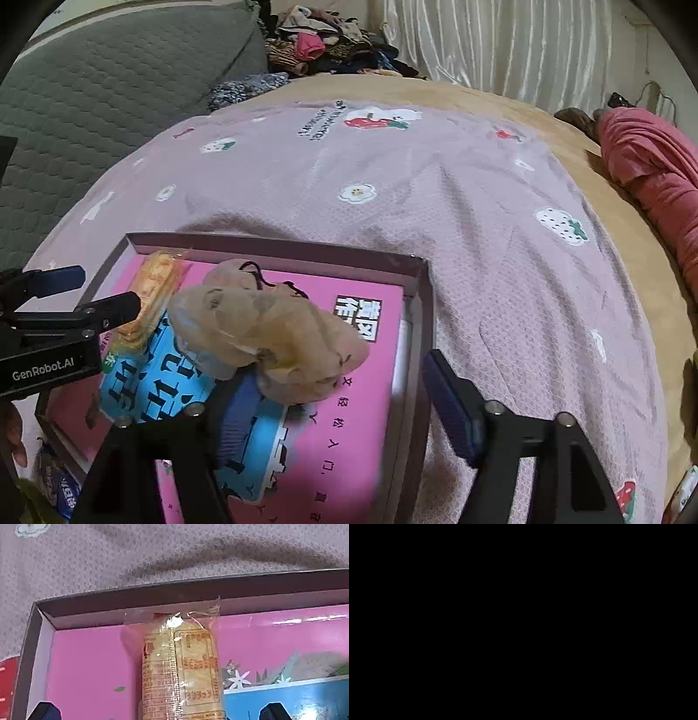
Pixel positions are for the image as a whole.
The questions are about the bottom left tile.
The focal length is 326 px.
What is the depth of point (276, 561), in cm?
20.4
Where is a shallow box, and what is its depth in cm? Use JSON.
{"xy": [247, 580], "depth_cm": 17.7}
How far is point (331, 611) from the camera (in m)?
0.184
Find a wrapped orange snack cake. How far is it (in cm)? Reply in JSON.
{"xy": [182, 703], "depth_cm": 14.5}
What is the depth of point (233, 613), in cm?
19.2
